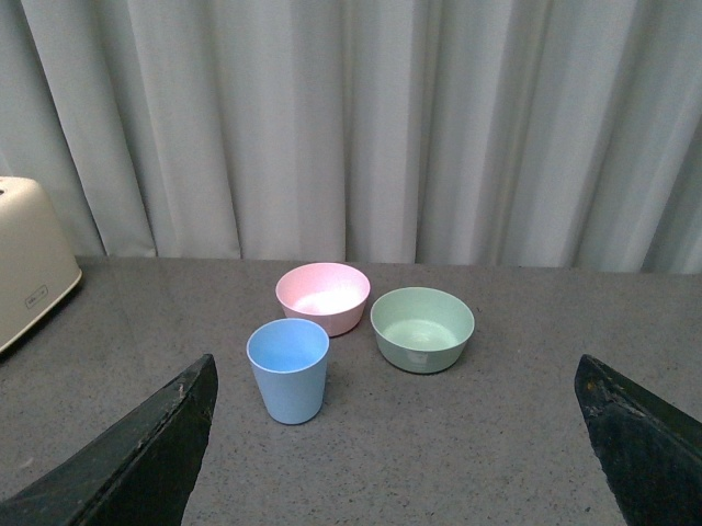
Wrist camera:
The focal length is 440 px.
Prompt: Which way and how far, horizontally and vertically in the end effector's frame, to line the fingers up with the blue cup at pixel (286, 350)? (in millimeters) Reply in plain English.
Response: The sideways and vertical offset from the gripper's axis to the blue cup at pixel (286, 350) is 76 mm to the left and 229 mm down.

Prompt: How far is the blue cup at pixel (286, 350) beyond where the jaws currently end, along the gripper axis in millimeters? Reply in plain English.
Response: 272 mm.

